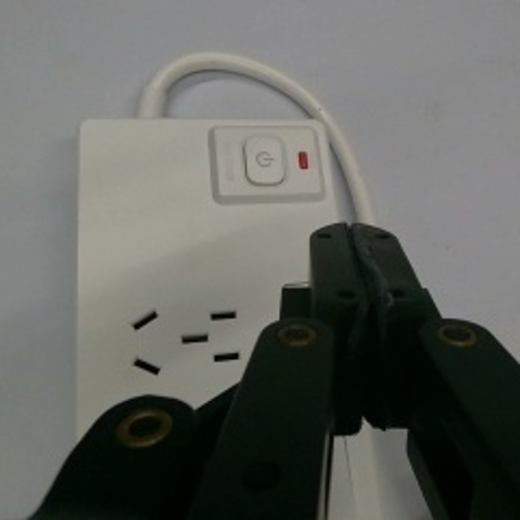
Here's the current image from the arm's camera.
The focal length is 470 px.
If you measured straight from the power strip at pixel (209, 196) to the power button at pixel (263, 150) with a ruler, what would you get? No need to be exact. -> 1 inch.
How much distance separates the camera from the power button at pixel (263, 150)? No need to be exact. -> 6 inches.
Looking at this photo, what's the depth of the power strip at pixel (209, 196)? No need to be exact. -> 6 inches.
